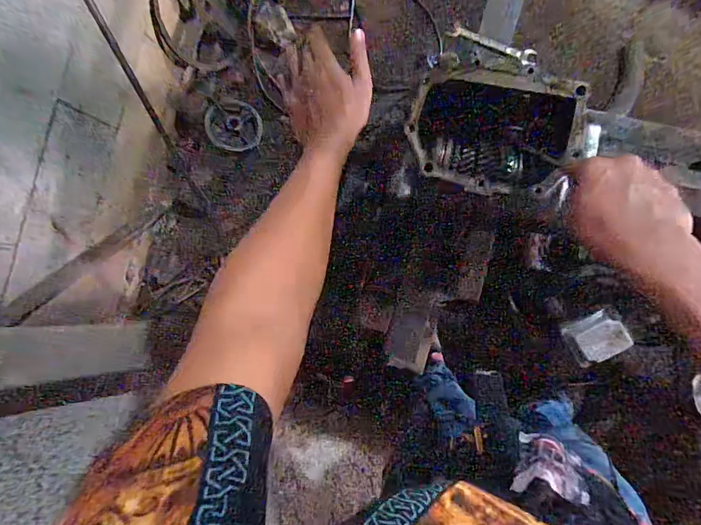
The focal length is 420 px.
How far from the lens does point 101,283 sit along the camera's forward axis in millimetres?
1206

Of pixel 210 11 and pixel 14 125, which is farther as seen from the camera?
pixel 210 11

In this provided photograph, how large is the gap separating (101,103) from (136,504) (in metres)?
1.109

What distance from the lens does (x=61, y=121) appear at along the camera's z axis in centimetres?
93.6

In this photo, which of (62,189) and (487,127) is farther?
(62,189)

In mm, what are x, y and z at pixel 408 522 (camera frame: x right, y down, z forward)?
(37, 165, 264)

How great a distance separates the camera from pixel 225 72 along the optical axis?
1.320 metres

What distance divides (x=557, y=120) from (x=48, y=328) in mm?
1238

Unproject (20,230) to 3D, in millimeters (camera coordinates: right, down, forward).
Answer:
(-719, -70, 907)

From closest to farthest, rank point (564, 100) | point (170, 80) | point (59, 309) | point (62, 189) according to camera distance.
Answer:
point (564, 100)
point (62, 189)
point (59, 309)
point (170, 80)

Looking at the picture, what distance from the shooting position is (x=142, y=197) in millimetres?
1232

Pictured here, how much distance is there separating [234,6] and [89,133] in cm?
60.2

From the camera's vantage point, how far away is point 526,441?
0.471 metres

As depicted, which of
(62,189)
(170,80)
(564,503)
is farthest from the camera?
(170,80)

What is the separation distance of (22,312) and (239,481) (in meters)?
1.058

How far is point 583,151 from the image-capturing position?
1.589 feet

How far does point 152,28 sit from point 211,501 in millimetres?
1267

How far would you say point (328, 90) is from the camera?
43.2 cm

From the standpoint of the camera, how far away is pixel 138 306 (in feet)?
4.479

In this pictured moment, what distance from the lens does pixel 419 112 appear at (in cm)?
50.0

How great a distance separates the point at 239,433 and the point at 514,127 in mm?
466

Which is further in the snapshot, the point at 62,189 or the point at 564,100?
the point at 62,189

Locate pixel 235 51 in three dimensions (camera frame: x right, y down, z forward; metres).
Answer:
(-0.365, -0.669, 1.321)
